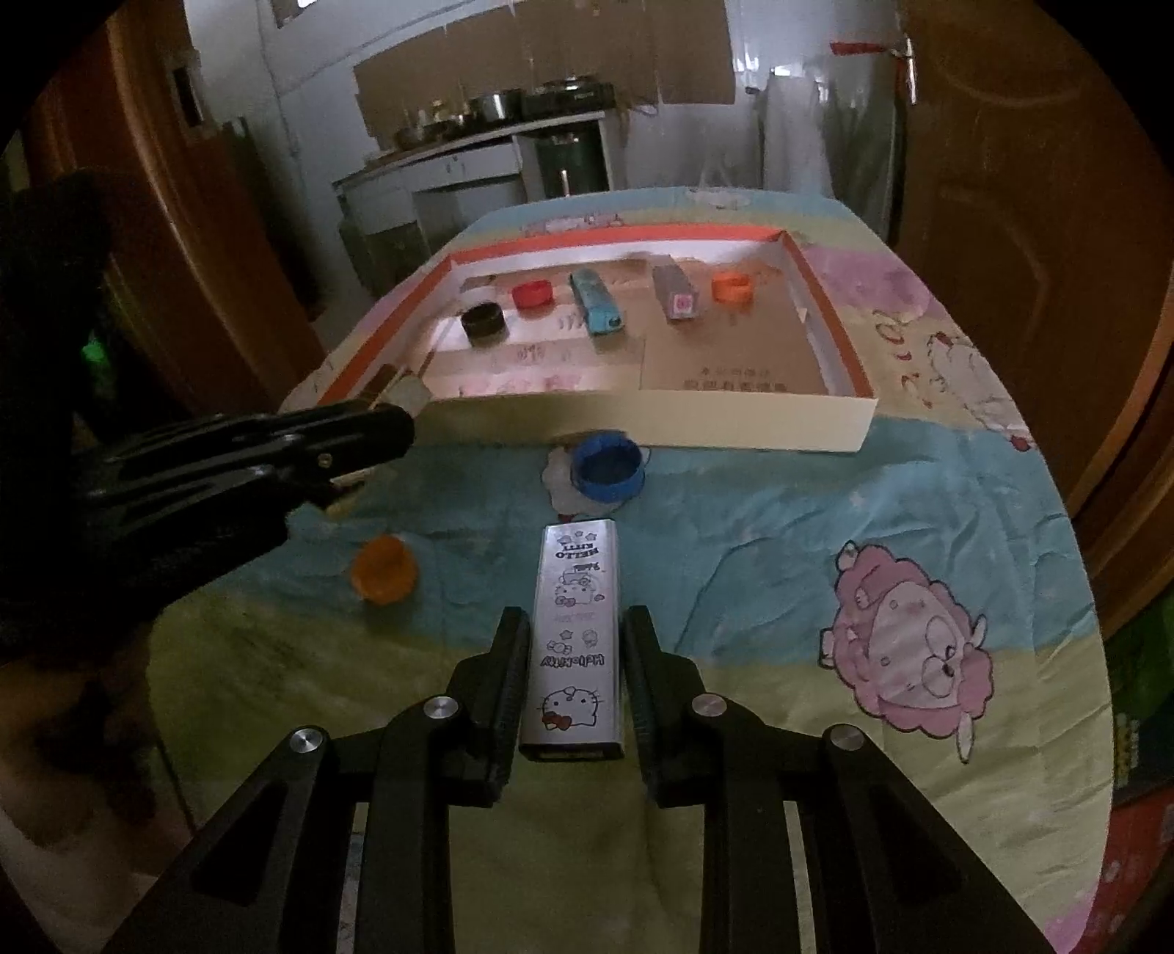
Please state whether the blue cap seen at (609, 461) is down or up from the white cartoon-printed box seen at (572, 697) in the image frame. up
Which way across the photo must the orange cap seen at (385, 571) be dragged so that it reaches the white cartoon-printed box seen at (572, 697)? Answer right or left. right
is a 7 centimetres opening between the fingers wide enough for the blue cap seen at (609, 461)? yes
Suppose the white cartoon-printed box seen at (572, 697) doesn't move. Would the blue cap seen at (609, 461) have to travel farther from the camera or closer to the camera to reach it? closer
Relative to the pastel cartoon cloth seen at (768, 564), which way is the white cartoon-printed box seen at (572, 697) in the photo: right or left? left
